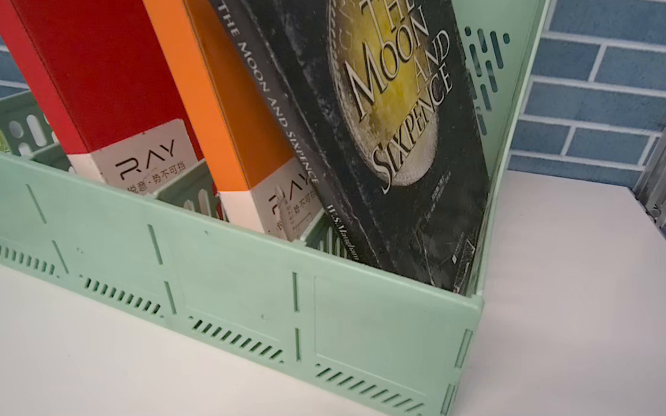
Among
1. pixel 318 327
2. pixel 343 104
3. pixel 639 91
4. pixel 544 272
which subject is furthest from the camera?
pixel 639 91

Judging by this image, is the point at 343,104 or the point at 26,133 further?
the point at 26,133

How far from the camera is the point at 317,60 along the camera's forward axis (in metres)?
0.156

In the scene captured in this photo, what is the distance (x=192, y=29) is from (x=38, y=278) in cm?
22.2

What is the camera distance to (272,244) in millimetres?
186

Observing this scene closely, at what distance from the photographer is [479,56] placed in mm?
349

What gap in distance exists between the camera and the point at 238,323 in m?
0.229

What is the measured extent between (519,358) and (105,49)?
28.9 centimetres

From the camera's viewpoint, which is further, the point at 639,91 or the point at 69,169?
the point at 639,91

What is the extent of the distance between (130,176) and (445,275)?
0.631ft

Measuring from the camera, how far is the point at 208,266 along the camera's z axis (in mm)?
214

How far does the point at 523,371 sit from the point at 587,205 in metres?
0.234

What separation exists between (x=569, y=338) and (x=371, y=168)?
0.189 meters

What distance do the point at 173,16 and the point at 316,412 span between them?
18.7 centimetres

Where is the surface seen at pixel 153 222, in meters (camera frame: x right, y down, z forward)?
(-0.090, 0.008, 0.214)

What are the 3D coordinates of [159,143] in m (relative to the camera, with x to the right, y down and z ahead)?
(-0.101, -0.035, 0.252)

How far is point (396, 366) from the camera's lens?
0.188 m

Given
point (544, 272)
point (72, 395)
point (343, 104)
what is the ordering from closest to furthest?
point (343, 104) < point (72, 395) < point (544, 272)

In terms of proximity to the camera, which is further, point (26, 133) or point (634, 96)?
point (634, 96)

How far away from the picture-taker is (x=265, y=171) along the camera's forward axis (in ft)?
0.676

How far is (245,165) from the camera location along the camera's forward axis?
0.195 m

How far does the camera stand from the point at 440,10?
0.237 meters

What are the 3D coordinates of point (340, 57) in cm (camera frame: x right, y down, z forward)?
(0.4, -5.6, 16.6)
